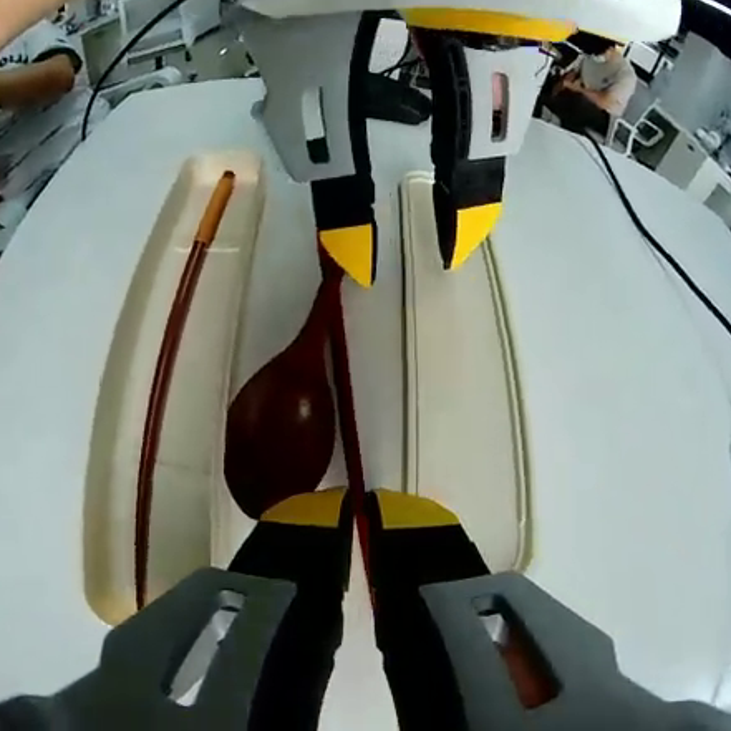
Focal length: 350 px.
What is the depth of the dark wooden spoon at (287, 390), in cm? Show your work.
True size ≈ 3.3 cm
Edge pixels: (243, 388), (331, 393)
Size in the image = √((331 − 243)² + (393 − 388)²) = 88 px
Distance = focal length × true size / size in the image = 350 × 3.3 / 88 = 13.1 cm
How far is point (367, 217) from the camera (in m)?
0.13
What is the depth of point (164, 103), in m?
0.27
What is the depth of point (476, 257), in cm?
19.6
